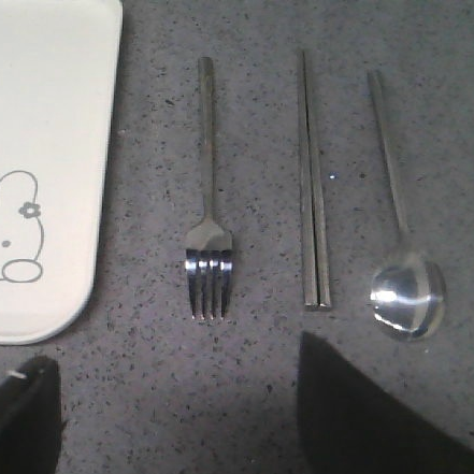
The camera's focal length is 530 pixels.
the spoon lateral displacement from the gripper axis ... Right 11.7 cm
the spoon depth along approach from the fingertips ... 15.1 cm
